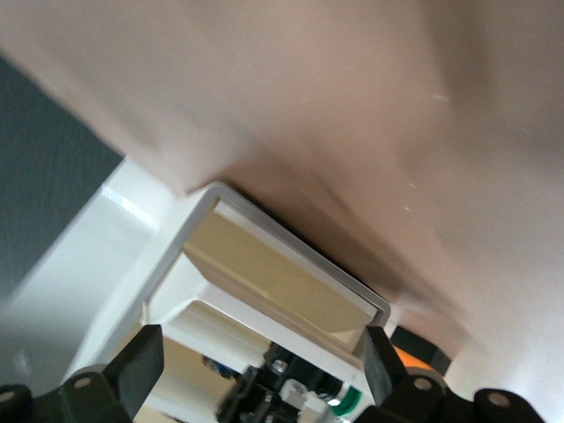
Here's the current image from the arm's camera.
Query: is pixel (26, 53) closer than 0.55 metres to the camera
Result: Yes.
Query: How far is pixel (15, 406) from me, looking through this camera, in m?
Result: 0.093
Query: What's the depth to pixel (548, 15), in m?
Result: 0.068
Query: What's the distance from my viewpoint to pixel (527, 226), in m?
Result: 0.130
